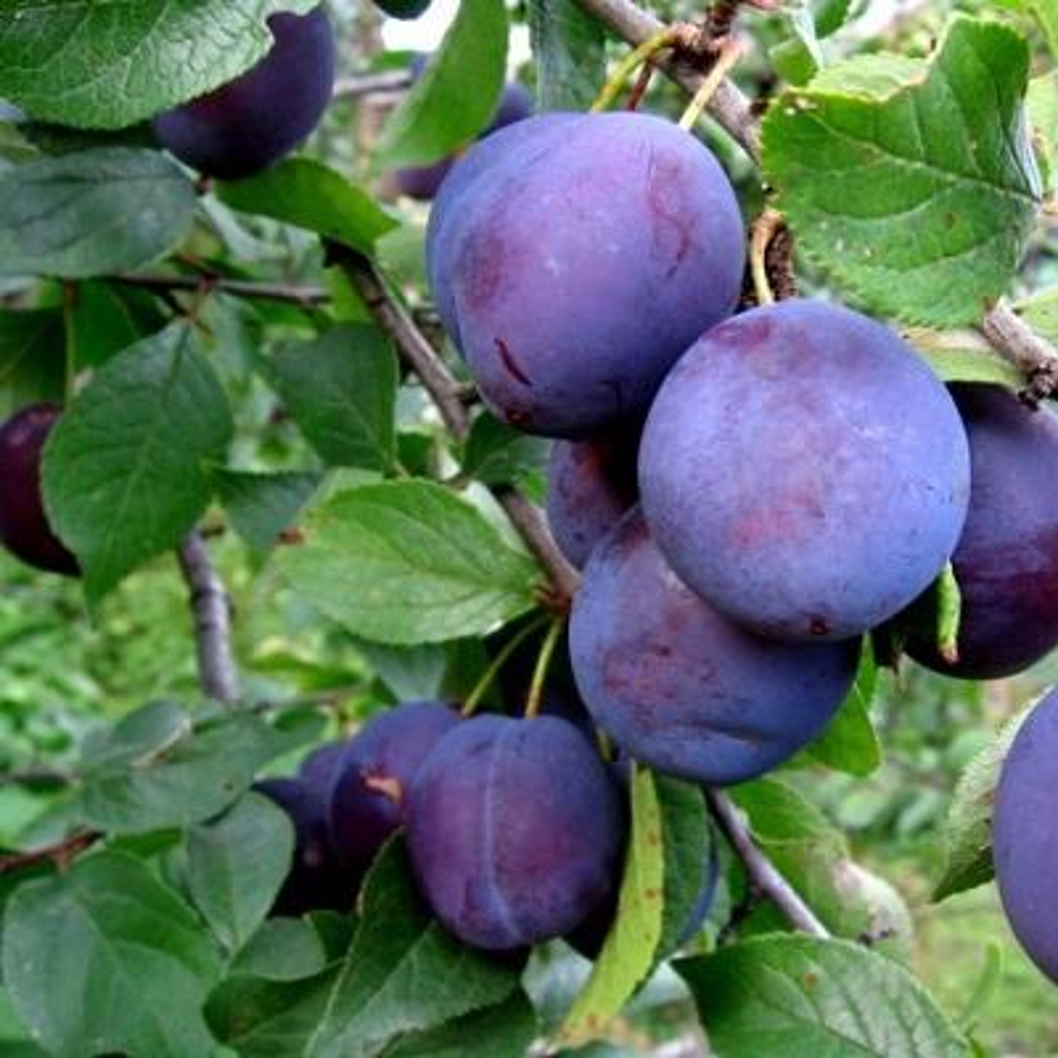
### What's the depth of the plum leaf near <911, 173> in this frame?
29.6 centimetres

### What's the depth of the point at <1011, 506> in this frame?
33.2 centimetres

### Which one is more in the foreground, the point at <337, 892> or the point at <609, 583>?
The point at <609, 583>

### please estimate depth for the point at <85, 96>
33.0 centimetres

